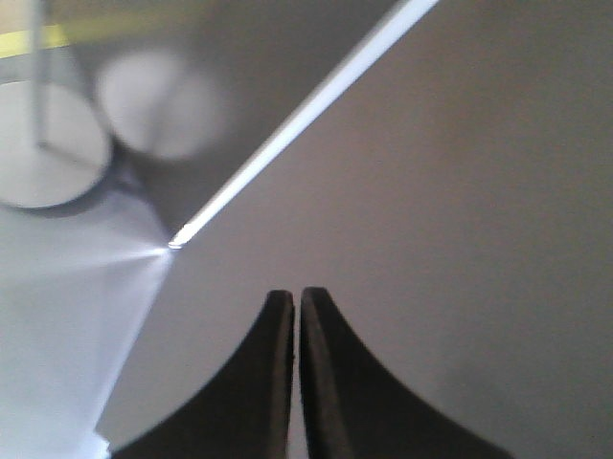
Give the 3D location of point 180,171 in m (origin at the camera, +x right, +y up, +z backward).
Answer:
(-0.204, 0.073, -0.850)

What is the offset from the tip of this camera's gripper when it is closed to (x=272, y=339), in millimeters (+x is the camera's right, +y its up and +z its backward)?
(-4, 5, 30)

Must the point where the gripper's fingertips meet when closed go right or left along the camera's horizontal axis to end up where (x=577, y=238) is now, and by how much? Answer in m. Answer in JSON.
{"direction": "right", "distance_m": 0.166}

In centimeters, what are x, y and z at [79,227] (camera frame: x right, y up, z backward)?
(-45.4, -3.3, -100.8)

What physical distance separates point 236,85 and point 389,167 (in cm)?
24.9

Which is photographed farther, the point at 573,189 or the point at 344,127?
the point at 344,127

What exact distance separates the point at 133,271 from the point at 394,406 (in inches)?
40.48

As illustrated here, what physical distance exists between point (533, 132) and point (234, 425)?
0.311 m

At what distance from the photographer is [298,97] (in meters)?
0.498

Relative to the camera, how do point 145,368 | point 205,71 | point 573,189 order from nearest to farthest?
point 573,189, point 205,71, point 145,368

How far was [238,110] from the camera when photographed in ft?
1.985

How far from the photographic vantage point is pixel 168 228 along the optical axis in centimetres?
103.0

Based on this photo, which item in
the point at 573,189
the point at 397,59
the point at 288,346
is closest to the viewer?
the point at 288,346

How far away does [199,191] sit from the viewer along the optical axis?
818mm

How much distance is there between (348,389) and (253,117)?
535 mm

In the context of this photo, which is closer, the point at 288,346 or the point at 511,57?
the point at 288,346

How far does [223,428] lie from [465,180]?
326 millimetres

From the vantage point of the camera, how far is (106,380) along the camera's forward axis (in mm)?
945

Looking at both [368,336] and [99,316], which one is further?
[99,316]

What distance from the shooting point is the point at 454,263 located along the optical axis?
34.8 cm

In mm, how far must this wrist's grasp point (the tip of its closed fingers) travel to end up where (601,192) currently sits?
228

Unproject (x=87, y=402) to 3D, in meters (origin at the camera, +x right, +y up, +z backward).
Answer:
(-0.399, -0.370, -0.923)

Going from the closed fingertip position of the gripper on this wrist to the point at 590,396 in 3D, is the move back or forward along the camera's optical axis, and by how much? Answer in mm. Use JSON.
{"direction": "forward", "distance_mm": 119}

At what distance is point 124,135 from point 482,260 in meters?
0.863

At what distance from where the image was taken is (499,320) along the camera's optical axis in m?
0.300

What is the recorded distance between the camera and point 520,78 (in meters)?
0.334

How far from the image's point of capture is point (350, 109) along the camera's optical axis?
17.32 inches
